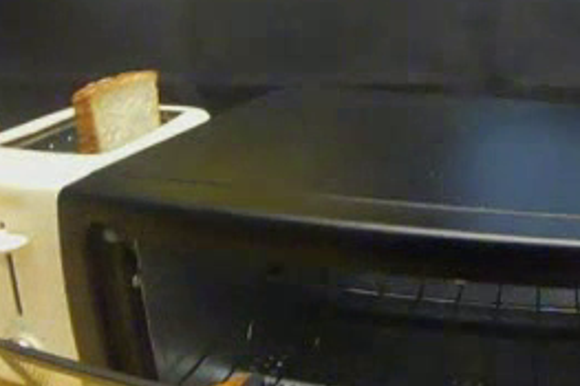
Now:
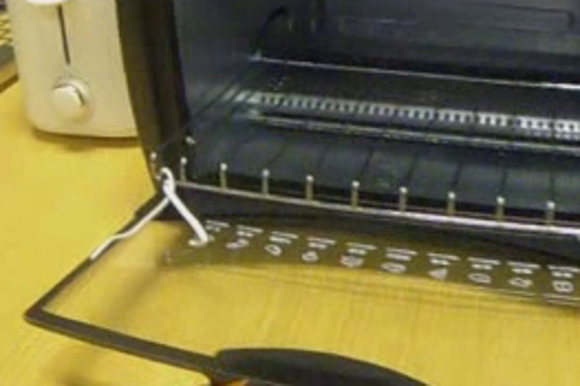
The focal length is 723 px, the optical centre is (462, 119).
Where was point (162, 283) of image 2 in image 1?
out of view
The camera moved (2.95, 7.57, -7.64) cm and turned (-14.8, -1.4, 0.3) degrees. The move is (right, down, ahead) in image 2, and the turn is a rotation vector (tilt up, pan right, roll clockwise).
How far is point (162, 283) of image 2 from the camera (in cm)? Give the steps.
In image 1: out of view, so can't triangulate
Estimated depth ≈ 32.3 cm
